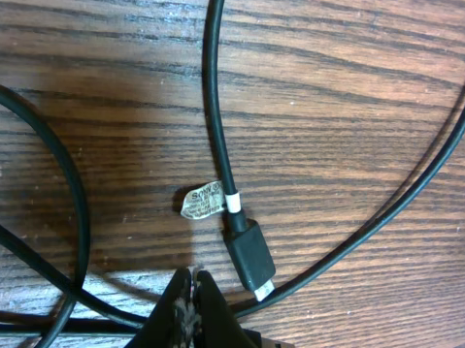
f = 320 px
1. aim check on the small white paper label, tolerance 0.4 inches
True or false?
False
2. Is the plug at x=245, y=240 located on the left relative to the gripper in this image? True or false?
False
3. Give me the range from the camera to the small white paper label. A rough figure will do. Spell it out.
Four inches
